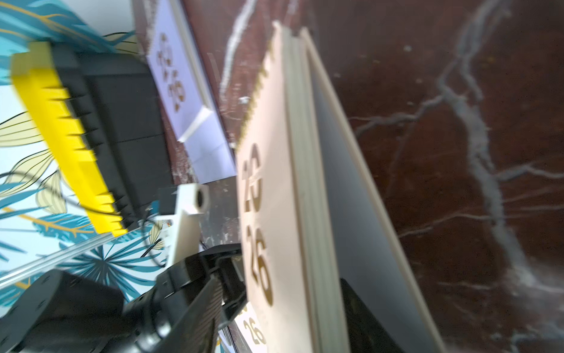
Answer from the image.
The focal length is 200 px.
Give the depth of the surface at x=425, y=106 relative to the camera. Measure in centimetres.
Roughly 9.0 centimetres
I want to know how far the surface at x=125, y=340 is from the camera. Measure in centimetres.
Roughly 18.6 centimetres
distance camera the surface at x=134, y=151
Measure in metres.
Roughly 0.411 metres
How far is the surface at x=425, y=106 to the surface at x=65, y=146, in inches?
Roughly 19.1 inches
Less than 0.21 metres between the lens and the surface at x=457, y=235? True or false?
True
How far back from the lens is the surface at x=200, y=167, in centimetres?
Roughly 32.4 centimetres
